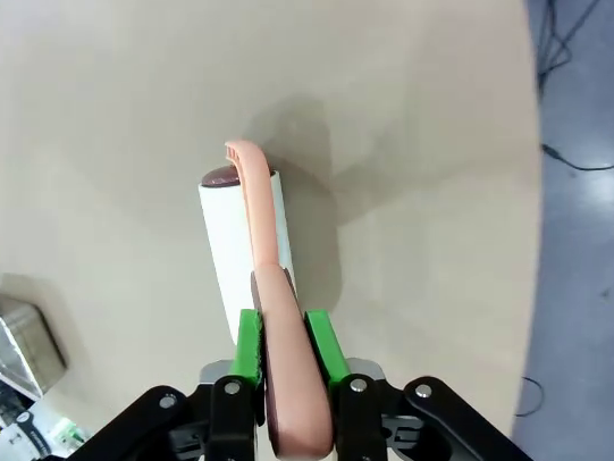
From where the picture was taken, the surface at (489, 132) is about 19 cm away.
From the lens, the surface at (179, 133) is about 26 cm away.
The distance separating the surface at (179, 133) and the surface at (489, 132) is roughly 19 cm.
